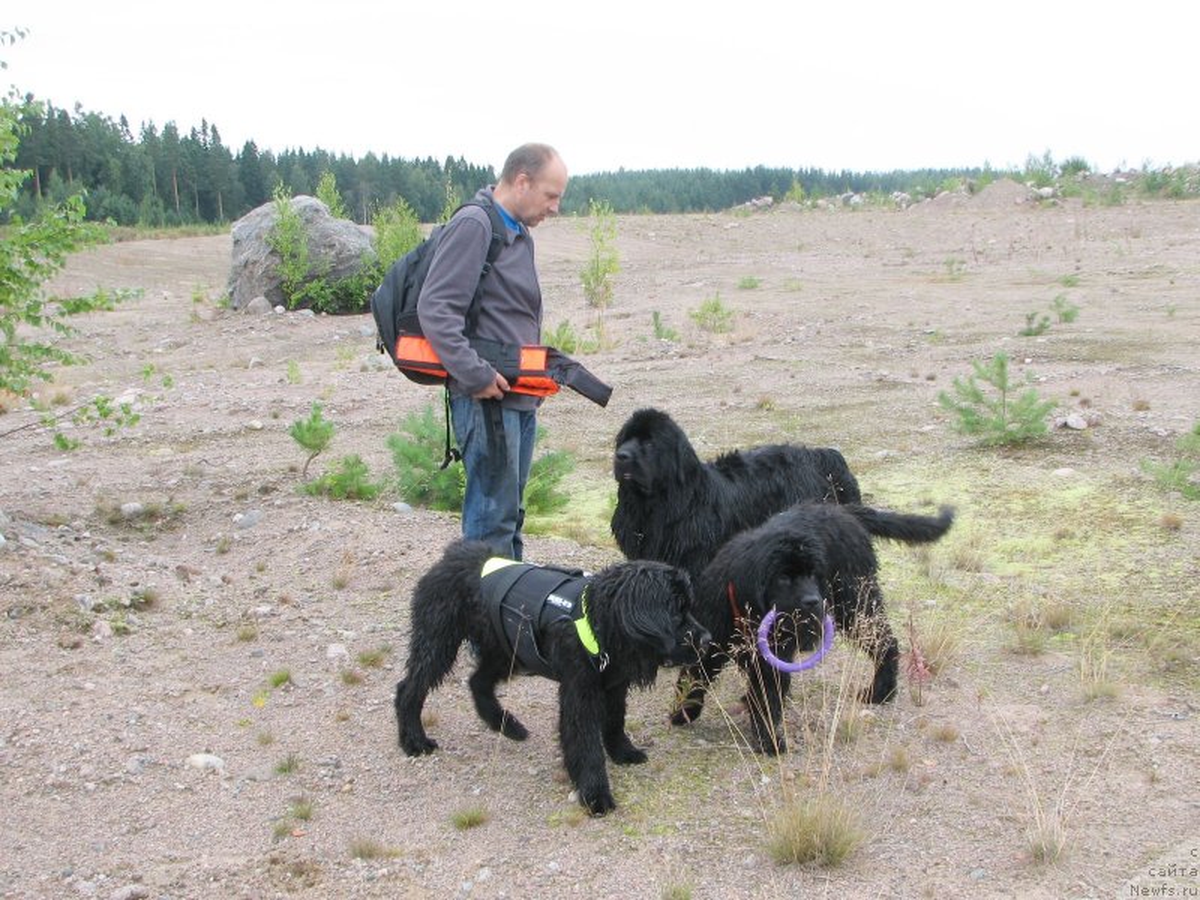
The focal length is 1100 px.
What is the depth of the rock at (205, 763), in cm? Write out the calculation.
Endpoints: (187, 759), (224, 766)
Real span ≈ 16.0 cm
Apparent span = sqrt((224 - 187)^2 + (766 - 759)^2) = 38 px
Distance = focal length * real span / apparent span = 1100 * 16.0 / 38 = 463.2 cm
